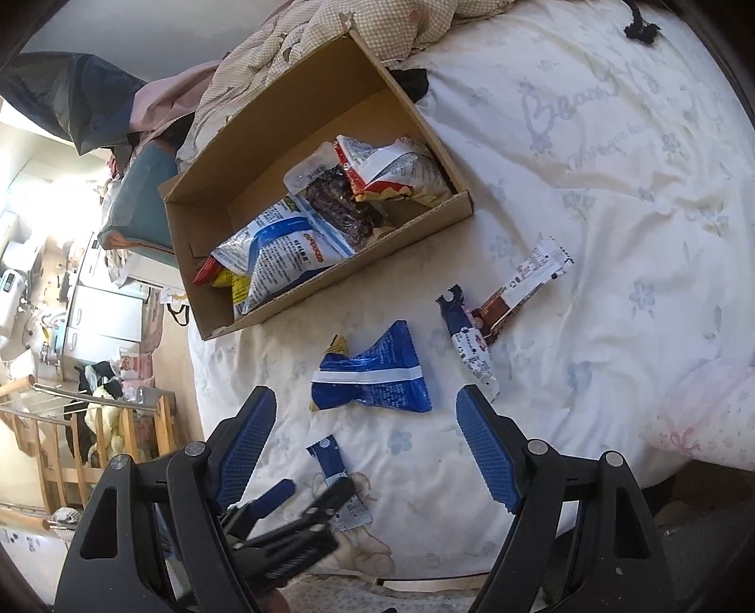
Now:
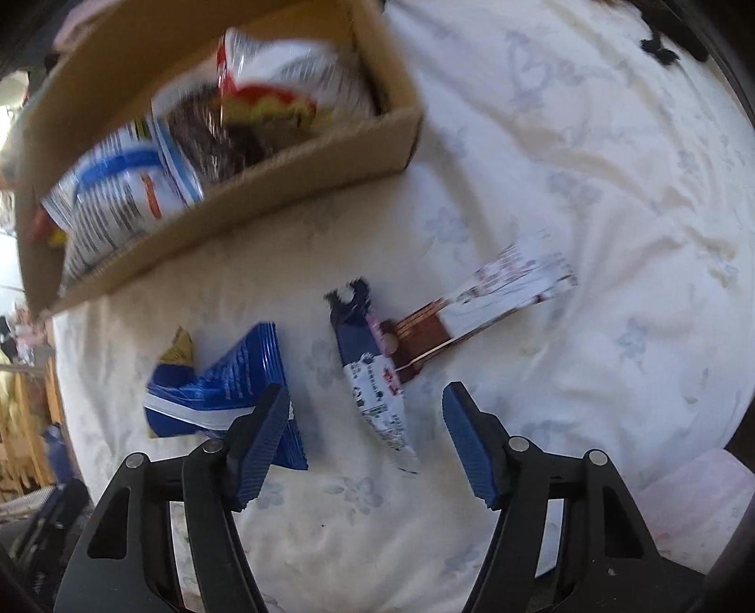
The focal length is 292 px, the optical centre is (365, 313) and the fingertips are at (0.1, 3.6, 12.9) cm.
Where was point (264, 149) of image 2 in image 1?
[382, 214]
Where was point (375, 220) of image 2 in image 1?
[459, 249]
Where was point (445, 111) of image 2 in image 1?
[489, 169]
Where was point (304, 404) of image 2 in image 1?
[428, 370]
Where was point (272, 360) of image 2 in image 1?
[408, 342]
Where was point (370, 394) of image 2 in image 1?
[468, 350]
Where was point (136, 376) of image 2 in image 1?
[292, 377]
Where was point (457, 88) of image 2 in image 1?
[494, 147]
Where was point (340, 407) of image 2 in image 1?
[451, 369]
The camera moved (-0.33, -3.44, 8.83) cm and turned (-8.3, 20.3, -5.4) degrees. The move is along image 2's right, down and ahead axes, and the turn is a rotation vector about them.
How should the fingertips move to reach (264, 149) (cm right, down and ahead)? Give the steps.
Same point in image 1: (382, 214)
Lens distortion: too large to triangulate
Depth by eye ~ 13.9 cm
Right of the camera ~ -5.7 cm
Down from the camera ~ -9.3 cm
From the fingertips = (right, down, depth) - fingertips = (-5.7, -9.3, 13.9) - (0.1, 3.6, 12.9) = (-5.8, -12.9, 1.0) cm
Is that point where the fingertips would close? no
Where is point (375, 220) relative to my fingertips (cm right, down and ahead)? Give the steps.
Same point in image 1: (459, 249)
Lens distortion: too large to triangulate
Depth by eye ~ 14.5 cm
Right of the camera ~ 0.5 cm
Down from the camera ~ -4.8 cm
From the fingertips = (right, down, depth) - fingertips = (0.5, -4.8, 14.5) - (0.1, 3.6, 12.9) = (0.4, -8.4, 1.6) cm
Is that point where the fingertips would close? no
